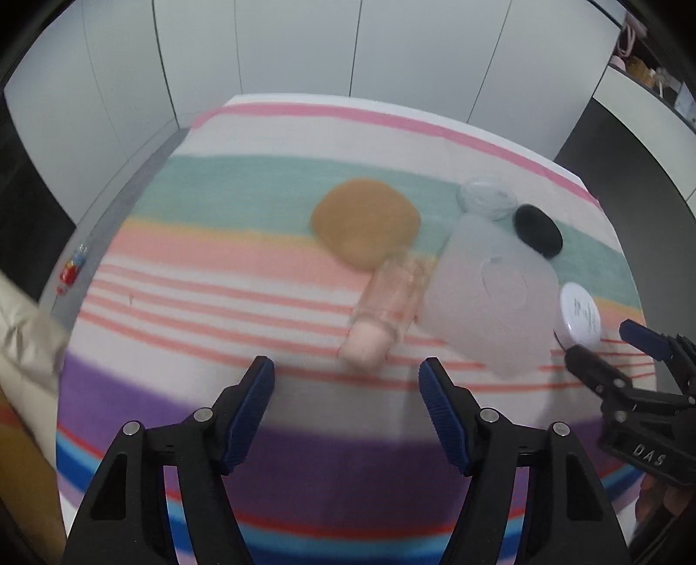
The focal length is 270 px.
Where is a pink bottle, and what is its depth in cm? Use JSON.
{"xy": [383, 308], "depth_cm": 12.2}
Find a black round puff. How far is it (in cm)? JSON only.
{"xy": [537, 230], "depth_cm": 17.8}
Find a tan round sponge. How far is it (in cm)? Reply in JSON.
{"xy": [365, 220], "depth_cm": 15.3}
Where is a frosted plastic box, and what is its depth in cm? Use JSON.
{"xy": [491, 299], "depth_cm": 12.5}
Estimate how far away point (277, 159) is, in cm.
19.5
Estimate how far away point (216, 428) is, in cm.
6.7
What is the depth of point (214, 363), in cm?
12.0
